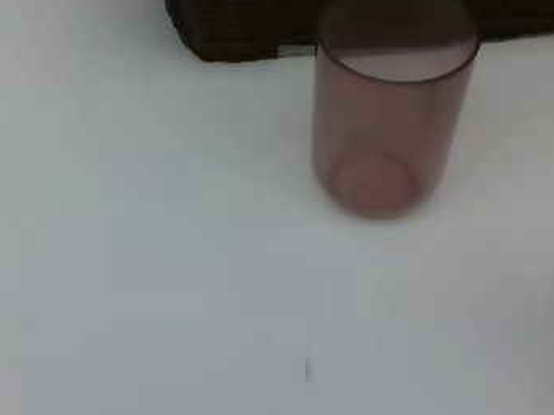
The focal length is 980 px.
1. Does point (509,76) appear deeper in the image than point (189,381)?
Yes
2. Tell which is farther away: point (23,233) or the cup @ (393,100).
Point (23,233)
3. Give an estimate of the distance between point (23,233) and the cup @ (393,100).
~192 millimeters
4. Depth reading at point (306,121)?
~528 millimeters
5. Distance of point (104,212) from the lens?
~485 millimeters
6. Point (97,107) closer than 400 millimeters to the lens?
No
